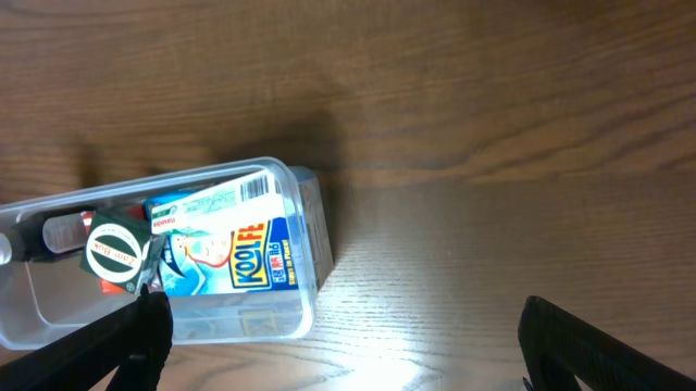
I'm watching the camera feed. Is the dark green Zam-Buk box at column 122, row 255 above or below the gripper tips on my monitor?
above

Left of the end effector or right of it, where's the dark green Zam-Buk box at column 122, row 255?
left

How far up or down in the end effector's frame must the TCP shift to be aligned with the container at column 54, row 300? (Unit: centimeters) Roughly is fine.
down 18cm

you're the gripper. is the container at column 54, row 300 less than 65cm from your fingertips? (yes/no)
yes

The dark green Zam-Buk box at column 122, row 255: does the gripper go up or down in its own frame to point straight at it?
down

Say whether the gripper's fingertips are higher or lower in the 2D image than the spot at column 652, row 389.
higher

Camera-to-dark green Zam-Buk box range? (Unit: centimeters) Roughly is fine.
32cm

